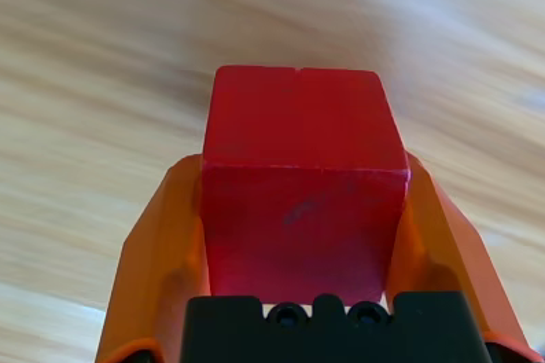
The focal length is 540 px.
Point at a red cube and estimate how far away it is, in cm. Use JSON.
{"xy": [304, 169], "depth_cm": 10.3}
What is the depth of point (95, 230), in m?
0.190
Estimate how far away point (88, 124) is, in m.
0.166
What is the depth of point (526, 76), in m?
0.153
